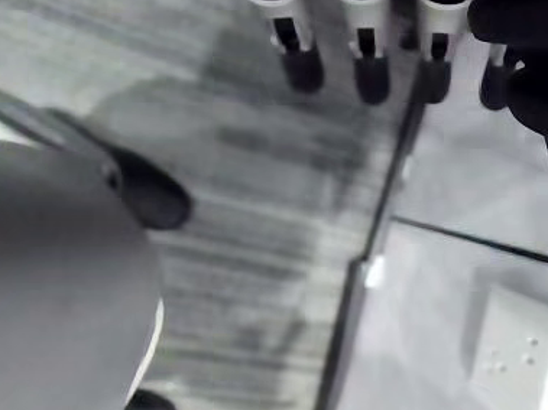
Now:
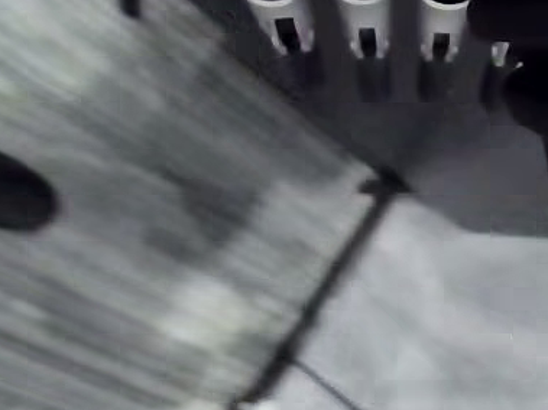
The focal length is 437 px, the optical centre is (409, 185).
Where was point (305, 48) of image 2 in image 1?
on the gripper
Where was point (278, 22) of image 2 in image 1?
on the gripper
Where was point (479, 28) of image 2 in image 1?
on the gripper
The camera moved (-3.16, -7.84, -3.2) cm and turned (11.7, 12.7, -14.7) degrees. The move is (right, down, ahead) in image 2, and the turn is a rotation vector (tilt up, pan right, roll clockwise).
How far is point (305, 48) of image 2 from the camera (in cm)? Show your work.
Same point in image 1: it moves with the camera, so can't triangulate
Depth by eye ≈ 14.0 cm
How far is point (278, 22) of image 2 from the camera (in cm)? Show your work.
Same point in image 1: it moves with the camera, so can't triangulate
Depth by eye ≈ 12.6 cm
